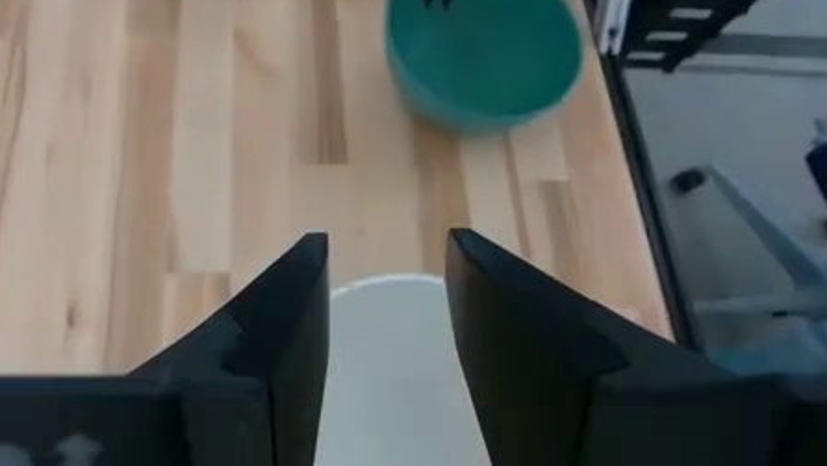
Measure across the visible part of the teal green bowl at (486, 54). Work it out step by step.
Physical size ≈ 14.5 cm
Opposite edges: (386, 42), (581, 42)
Size in pixels = 581 − 386 = 195 px
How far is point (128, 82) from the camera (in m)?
0.467
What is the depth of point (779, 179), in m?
1.488
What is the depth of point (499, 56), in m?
0.495
